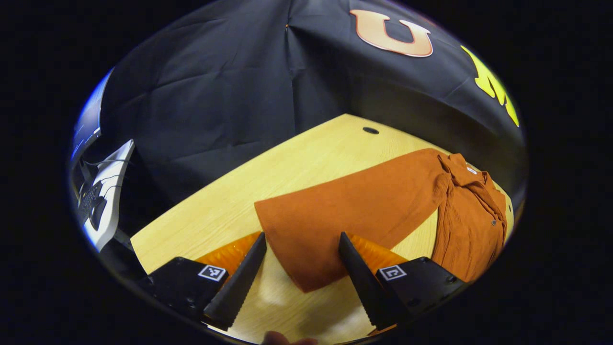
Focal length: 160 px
Of the pale wooden worktop at <268, 177> and the garment at <383, 206>, is the latter farther from the camera?
=> no
Depth estimate for pixel <185, 107>, please. Report lengths in millimetres.
=> 359 mm
Is it pixel <231, 105> or pixel <403, 275> that's closer to the camera?
=> pixel <403, 275>
